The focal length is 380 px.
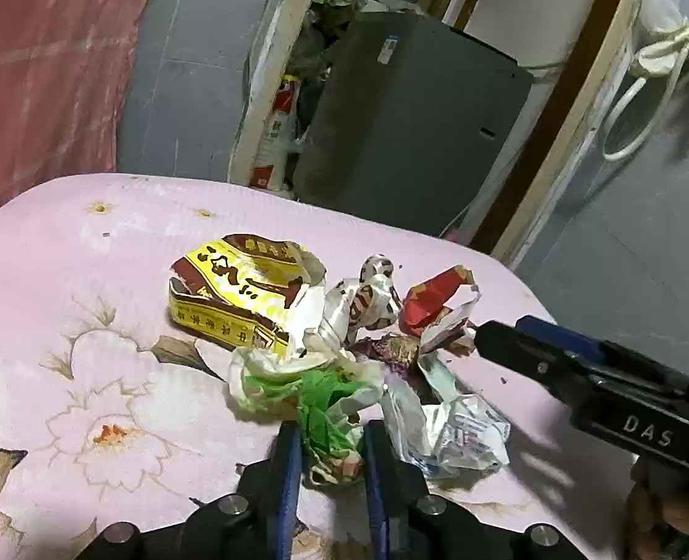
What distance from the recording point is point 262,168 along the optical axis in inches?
60.16

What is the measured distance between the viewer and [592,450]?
17.3 cm

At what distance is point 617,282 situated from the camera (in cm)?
75.2

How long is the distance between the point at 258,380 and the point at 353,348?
0.053 meters

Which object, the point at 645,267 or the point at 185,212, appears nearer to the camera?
the point at 185,212

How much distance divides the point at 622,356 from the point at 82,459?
0.248 m

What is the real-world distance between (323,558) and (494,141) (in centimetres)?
132.9

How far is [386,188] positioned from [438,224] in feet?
0.855

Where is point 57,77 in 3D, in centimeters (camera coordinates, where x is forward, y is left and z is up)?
(21.9, 23.9, 18.9)

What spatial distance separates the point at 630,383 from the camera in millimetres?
111

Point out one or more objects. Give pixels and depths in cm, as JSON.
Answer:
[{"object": "yellow wrapper", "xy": [234, 297], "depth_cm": 14.7}, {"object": "green crumpled wrapper", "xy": [326, 414], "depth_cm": 11.0}]

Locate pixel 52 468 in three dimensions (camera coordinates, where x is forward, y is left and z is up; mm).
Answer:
(75, 85, -51)

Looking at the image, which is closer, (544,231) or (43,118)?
(43,118)

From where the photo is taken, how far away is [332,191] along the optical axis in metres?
1.220

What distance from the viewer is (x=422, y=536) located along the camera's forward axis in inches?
2.54

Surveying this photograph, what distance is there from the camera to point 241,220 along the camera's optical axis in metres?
0.238

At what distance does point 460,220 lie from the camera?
127.3 centimetres

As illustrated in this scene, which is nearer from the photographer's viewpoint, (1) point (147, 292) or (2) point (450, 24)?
(1) point (147, 292)
